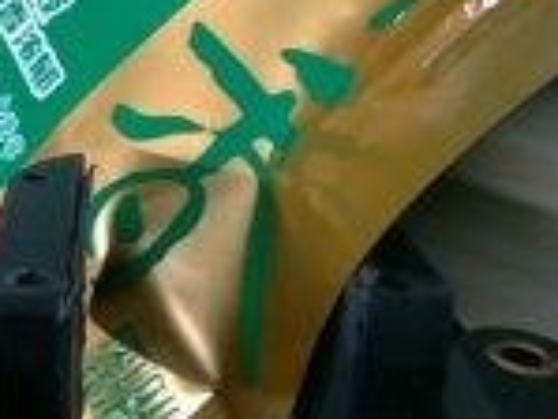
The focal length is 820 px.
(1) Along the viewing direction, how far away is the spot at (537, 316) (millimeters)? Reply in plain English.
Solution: 101 millimetres from the camera.
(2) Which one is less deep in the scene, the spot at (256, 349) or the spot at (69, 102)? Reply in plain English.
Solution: The spot at (256, 349), by the look of it.
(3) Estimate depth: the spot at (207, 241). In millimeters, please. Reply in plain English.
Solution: Around 81 millimetres.
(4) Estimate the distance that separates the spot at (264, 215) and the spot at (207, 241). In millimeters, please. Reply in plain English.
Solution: Around 6 millimetres.
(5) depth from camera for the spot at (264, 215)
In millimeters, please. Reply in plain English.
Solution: The depth is 81 millimetres.
